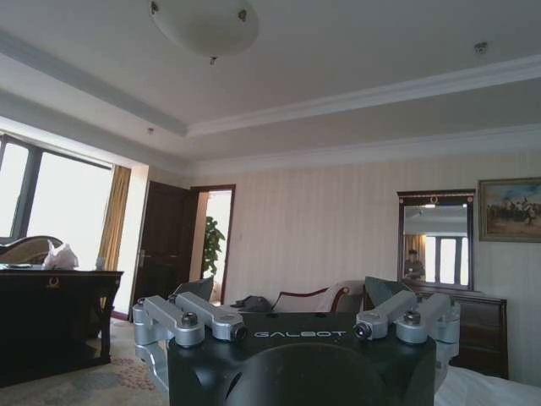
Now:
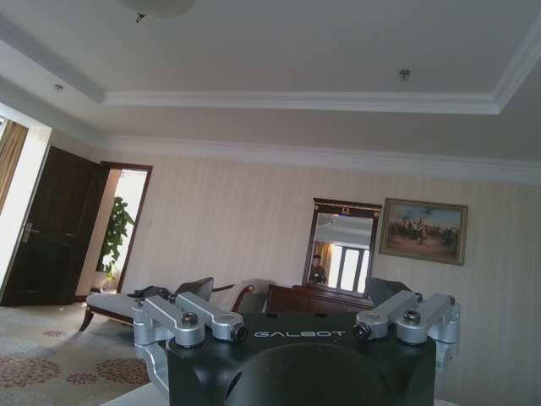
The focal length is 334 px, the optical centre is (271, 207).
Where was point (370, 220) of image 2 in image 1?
[464, 206]
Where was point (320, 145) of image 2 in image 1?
[396, 137]
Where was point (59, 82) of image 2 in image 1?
[151, 126]
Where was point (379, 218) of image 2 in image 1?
[475, 203]
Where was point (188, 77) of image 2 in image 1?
[258, 98]
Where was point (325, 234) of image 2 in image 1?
[416, 227]
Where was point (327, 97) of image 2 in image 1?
[397, 89]
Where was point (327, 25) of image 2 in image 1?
[387, 20]
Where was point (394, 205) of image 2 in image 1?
[489, 186]
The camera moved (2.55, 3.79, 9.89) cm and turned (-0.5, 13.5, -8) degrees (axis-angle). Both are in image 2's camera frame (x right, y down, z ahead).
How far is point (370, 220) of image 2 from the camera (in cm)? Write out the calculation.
Match in image 1: (464, 206)
Lens distortion: small
Without the rotation = (464, 206) rotated by (0.5, -13.5, 8) degrees = (369, 222)
Shift in y = 222 - 220 = 2 px, too small to triangulate
Estimated depth ≈ 353.1 cm
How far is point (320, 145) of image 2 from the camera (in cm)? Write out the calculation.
Match in image 1: (396, 137)
Lens distortion: small
Without the rotation = (396, 137) rotated by (0.5, -13.5, 8) degrees = (321, 150)
Shift in y = 150 - 145 = 5 px, too small to triangulate
Estimated depth ≈ 377.9 cm
